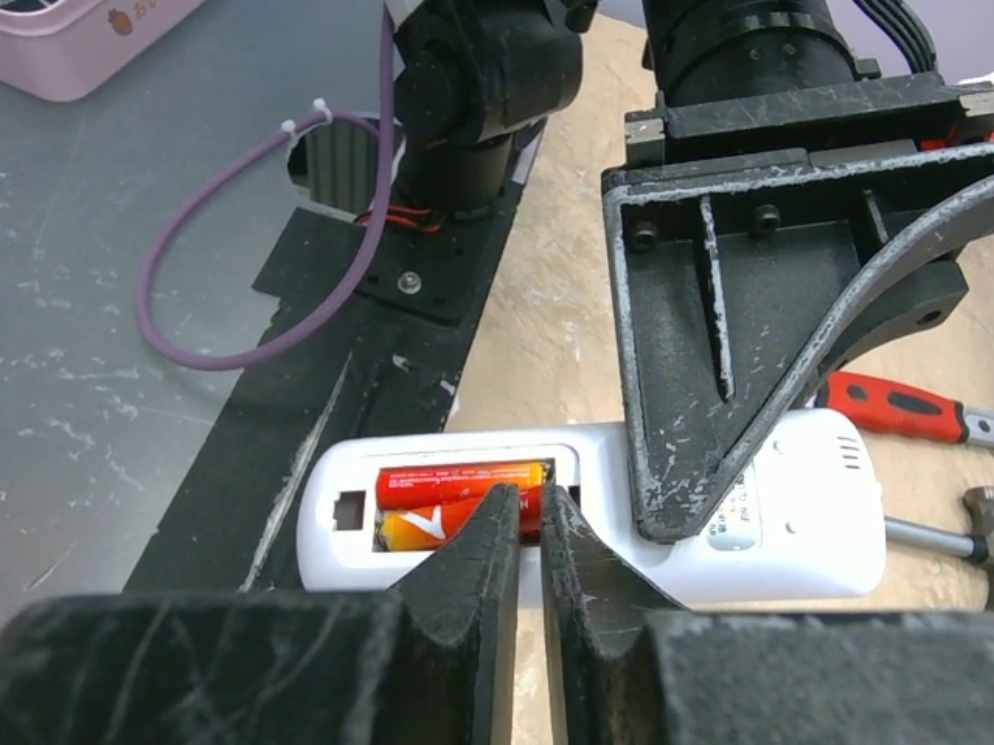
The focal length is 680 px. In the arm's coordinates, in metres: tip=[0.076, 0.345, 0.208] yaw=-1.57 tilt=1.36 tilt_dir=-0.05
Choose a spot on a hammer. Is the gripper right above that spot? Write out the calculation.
Hammer: pixel (985, 550)
Going straight down, the gripper lands at: (443, 647)
Offset right in the picture ≈ 0.303 m
Offset up in the picture ≈ 0.058 m
Picture right, in the arm's axes = (cos(yaw), sin(yaw)) = (cos(-1.57), sin(-1.57)) = (0.001, -1.000)
Picture up, in the arm's axes = (-sin(yaw), cos(yaw)) = (1.000, 0.001)
Move = offset right · picture right + offset up · picture up = 0.303 · (0.001, -1.000) + 0.058 · (1.000, 0.001) = (0.058, -0.303) m
Goal = tip + move = (0.076, 0.345) + (0.058, -0.303) = (0.134, 0.042) m
Length of the move = √(0.058² + (-0.303)²) = 0.309 m
Lined up (within 0.02 m)? 0.309 ≥ 0.02, so no
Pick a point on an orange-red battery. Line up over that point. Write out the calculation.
Orange-red battery: pixel (413, 488)
Going straight down, the gripper lands at: (443, 647)
Offset right in the picture ≈ -0.025 m
Offset up in the picture ≈ 0.007 m
Picture right, in the arm's axes = (cos(yaw), sin(yaw)) = (cos(-1.57), sin(-1.57)) = (0.001, -1.000)
Picture up, in the arm's axes = (-sin(yaw), cos(yaw)) = (1.000, 0.001)
Move = offset right · picture right + offset up · picture up = -0.025 · (0.001, -1.000) + 0.007 · (1.000, 0.001) = (0.007, 0.025) m
Goal = tip + move = (0.076, 0.345) + (0.007, 0.025) = (0.083, 0.370) m
Length of the move = √(0.007² + 0.025²) = 0.026 m
Lined up already (within 0.02 m)? 0.026 ≥ 0.02, so no
